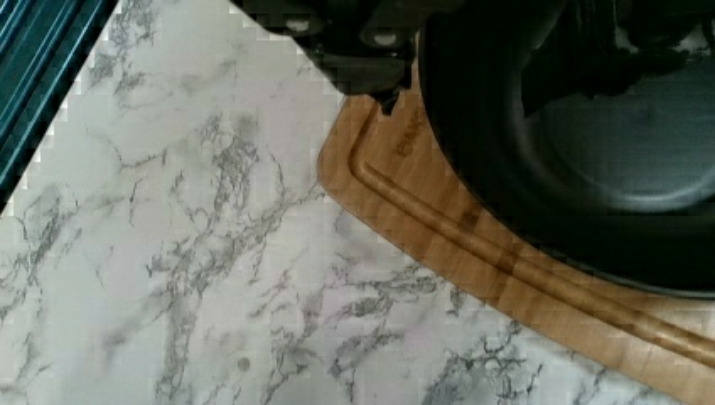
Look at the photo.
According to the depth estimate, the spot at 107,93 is 13.4in from the camera.
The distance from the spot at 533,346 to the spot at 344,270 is 3.8in.
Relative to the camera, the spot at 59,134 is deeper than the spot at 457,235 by 4.3in.
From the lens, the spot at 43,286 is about 12.5in away.
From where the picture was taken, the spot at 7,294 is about 12.7in away.
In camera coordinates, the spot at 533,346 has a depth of 9.1in.
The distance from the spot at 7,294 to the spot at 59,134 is 4.2in.
